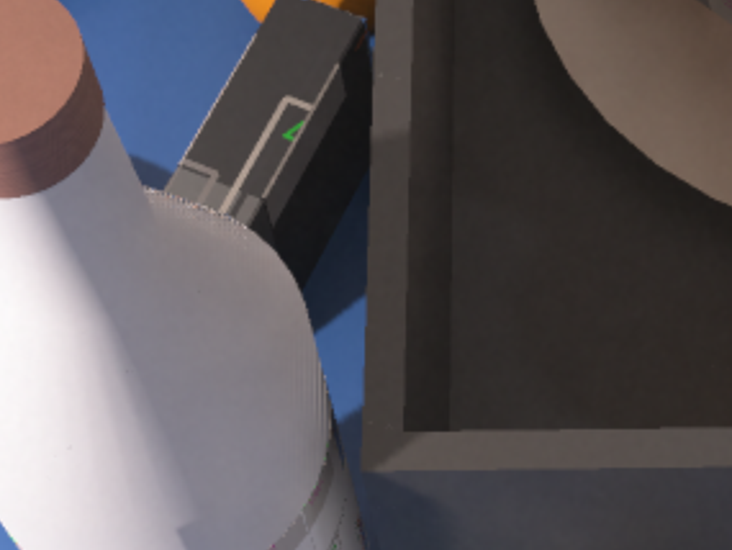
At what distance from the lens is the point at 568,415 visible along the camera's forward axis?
0.623 meters

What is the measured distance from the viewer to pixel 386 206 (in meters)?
0.469

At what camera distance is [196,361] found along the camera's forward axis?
1.328 feet

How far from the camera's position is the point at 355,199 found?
664 millimetres

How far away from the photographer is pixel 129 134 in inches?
26.80

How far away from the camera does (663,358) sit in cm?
62.8

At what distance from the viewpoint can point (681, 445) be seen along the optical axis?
438 millimetres

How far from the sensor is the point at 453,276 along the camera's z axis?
646 mm

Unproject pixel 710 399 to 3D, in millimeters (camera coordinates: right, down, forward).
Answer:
(100, 36, 621)

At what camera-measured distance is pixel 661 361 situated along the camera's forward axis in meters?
0.628
